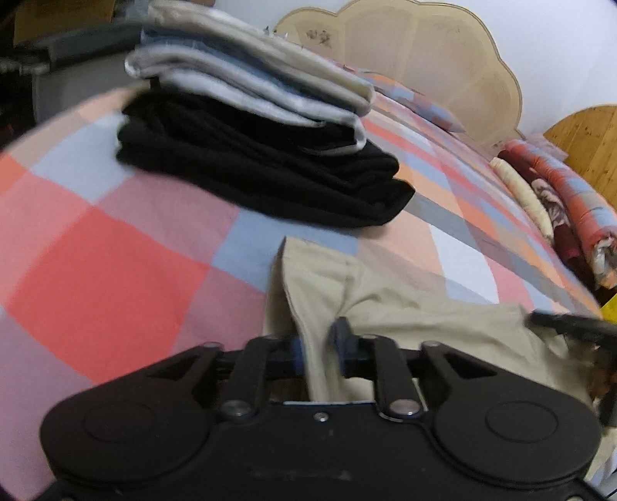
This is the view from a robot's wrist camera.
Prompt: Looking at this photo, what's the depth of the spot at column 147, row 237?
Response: Approximately 16.3 centimeters.

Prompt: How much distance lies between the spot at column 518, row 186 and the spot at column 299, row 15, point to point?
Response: Approximately 151.2 centimeters.

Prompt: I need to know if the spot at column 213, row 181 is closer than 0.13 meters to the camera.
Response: No.

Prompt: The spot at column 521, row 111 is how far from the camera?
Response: Approximately 140.4 centimeters.

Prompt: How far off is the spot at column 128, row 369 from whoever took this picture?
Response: Approximately 10.6 centimeters.

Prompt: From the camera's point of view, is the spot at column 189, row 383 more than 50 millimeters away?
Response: Yes.

